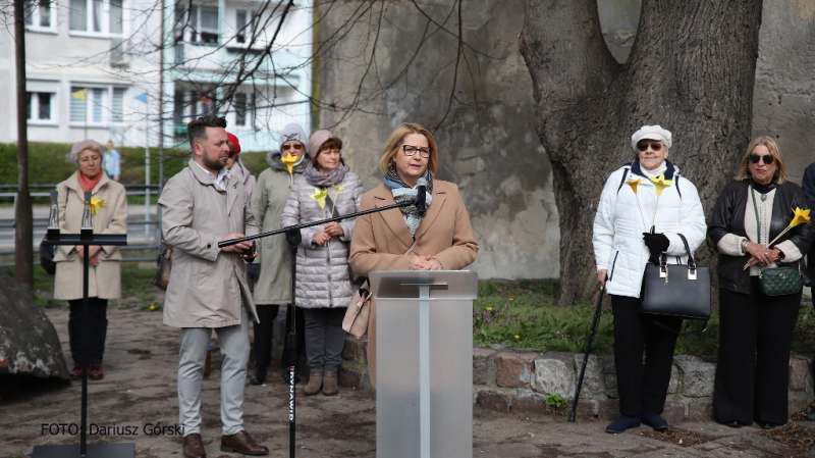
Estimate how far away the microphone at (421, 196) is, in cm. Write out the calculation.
Opposite edges: (421, 179), (421, 217)
Real size parallel to the image plane ≈ 18.0 cm
Size in the image = 217 − 179 = 38 px
Focal length ≈ 940 px
Distance from the camera = focal length × real size ÷ size in the image = 940 × 18.0 ÷ 38 = 445.3 cm
